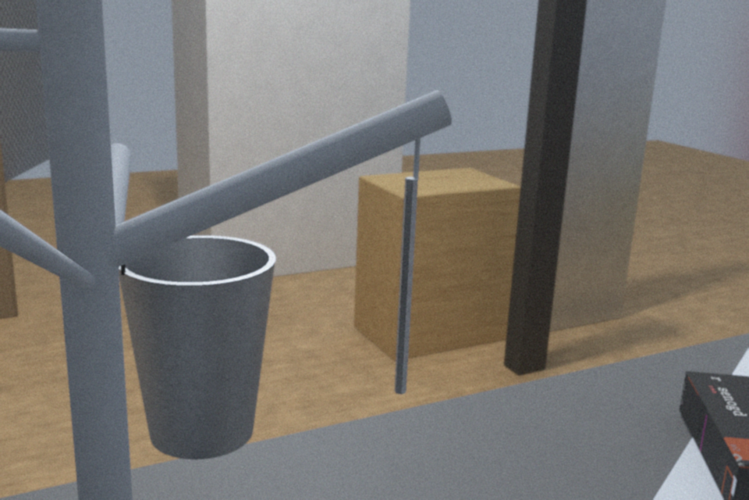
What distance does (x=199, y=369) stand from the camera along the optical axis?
0.378 m

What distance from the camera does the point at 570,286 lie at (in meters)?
2.680

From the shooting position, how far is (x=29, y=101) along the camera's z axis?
4.644 m

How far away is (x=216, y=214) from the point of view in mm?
245

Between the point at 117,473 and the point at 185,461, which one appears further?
the point at 185,461

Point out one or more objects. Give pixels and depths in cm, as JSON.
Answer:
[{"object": "cup", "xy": [199, 341], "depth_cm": 37.1}]

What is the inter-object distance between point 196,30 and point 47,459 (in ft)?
5.208

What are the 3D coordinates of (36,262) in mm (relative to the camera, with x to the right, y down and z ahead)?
(-68, 2, 163)

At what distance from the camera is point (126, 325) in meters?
2.616

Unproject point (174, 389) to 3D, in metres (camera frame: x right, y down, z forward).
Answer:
(-0.095, 0.066, 0.382)

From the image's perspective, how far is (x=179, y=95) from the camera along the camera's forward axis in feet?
10.291

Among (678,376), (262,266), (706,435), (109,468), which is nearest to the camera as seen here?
(109,468)

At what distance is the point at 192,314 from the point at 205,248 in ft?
0.231

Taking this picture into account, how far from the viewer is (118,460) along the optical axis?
0.860 feet

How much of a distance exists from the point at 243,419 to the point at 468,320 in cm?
215.3

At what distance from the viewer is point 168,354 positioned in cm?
37.5

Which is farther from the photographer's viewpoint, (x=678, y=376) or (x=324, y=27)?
(x=324, y=27)

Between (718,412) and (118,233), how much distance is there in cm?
39.0
